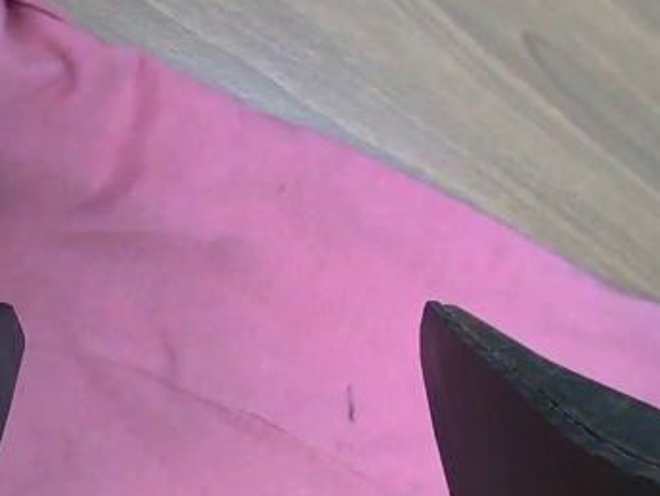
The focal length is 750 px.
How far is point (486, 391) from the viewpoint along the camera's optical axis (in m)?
0.12

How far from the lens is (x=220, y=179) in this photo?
23.8 cm

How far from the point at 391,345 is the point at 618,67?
156 mm

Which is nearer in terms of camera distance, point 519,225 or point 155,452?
point 155,452

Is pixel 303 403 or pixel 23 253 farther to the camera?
pixel 303 403

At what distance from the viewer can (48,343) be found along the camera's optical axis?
218 millimetres

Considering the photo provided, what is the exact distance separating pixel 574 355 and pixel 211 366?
183mm

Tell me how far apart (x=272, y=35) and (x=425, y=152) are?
0.251ft

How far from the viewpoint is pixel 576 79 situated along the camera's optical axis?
31.8 cm

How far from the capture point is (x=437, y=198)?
0.949ft

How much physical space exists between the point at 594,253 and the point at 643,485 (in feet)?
0.95

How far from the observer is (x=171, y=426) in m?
0.25

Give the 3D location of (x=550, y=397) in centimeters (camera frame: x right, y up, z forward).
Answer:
(2.7, -1.9, 9.7)

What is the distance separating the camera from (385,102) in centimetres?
26.8

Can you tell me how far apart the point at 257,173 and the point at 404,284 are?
0.257 feet

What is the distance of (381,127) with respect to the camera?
269mm

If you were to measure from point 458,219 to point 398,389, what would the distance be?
7.0 centimetres

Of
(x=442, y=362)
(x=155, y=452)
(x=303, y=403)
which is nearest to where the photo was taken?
(x=442, y=362)

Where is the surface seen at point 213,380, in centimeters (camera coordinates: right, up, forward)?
(-4.0, -4.5, 25.3)

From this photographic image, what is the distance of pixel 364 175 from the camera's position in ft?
0.88

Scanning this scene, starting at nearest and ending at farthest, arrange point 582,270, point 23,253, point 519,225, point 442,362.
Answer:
point 442,362 → point 23,253 → point 519,225 → point 582,270

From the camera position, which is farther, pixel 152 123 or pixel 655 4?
pixel 655 4

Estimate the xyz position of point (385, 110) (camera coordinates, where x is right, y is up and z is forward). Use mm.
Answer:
(19, 49, 269)
